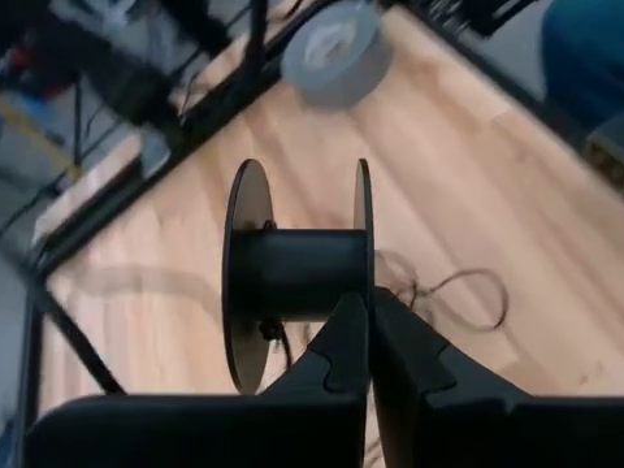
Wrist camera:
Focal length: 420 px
Between the surface at (x=572, y=213) and the small black spool located at (x=295, y=265), the more distant from the lens is the surface at (x=572, y=213).
In this image, the depth of the surface at (x=436, y=284) is roughly 37.4 centimeters.
The z-distance from the camera to the surface at (x=540, y=251) is 33.8 centimeters.
Seen from the camera, the surface at (x=165, y=116) lies further off than the surface at (x=300, y=82) by about 10.8 centimeters.
The surface at (x=76, y=356) appears at a camera distance of 61.1 centimeters.
